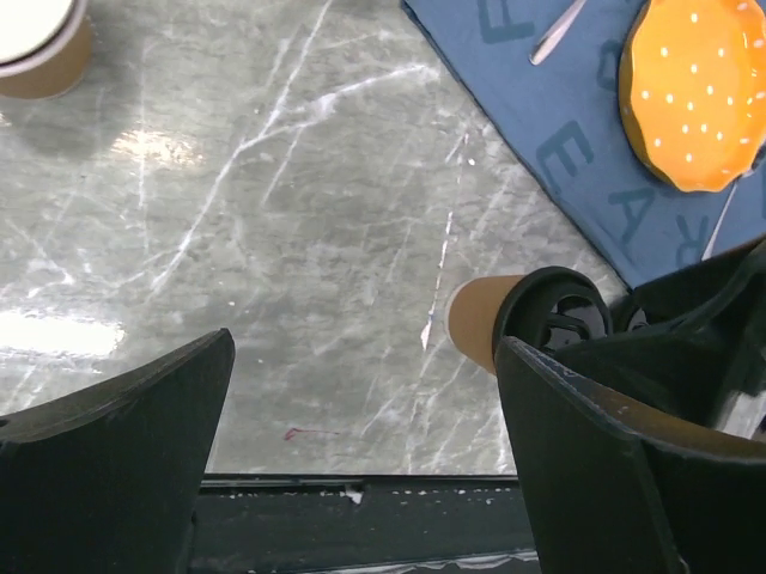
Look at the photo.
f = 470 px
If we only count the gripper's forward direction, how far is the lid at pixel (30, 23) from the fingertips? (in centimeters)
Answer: Moving straight along its axis, the tool tip reaches the level of the lid at pixel (30, 23) after 10.2 centimetres.
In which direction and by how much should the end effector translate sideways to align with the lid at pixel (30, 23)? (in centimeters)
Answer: The side offset from the fingertips to the lid at pixel (30, 23) works out to 12.5 centimetres left.
